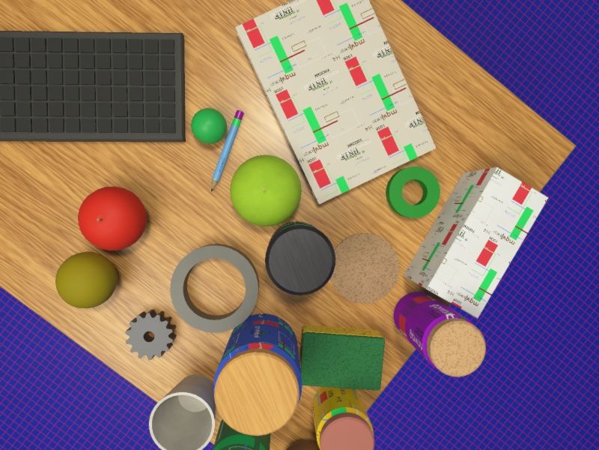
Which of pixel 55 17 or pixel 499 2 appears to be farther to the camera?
pixel 499 2

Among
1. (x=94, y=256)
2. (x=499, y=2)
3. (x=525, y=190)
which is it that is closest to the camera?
(x=525, y=190)

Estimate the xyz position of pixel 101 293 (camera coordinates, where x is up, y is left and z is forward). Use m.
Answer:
(-0.079, 0.227, 0.525)

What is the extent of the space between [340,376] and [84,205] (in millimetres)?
359

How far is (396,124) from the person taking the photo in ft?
1.836

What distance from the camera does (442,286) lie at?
1.624 ft

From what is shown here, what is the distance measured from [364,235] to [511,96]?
0.850 ft

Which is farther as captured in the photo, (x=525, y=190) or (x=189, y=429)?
(x=189, y=429)

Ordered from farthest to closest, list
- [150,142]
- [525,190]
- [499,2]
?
[499,2] > [150,142] > [525,190]

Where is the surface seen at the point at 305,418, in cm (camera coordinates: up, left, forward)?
(-25.2, -0.8, 59.4)

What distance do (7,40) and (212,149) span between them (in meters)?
0.270

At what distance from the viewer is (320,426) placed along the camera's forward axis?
0.512 meters

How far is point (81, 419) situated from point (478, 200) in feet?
4.324

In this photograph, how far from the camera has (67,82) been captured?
54.8 centimetres

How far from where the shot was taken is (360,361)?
1.815ft

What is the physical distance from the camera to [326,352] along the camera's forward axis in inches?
21.70

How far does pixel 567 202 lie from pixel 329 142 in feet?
3.622

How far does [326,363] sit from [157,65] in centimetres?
41.2

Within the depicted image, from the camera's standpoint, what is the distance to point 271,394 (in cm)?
43.9

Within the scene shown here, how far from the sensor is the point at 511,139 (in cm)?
58.9

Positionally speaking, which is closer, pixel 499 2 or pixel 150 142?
pixel 150 142

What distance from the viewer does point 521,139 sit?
58.9cm

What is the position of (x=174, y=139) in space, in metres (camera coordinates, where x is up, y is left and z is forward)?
(0.105, 0.152, 0.558)
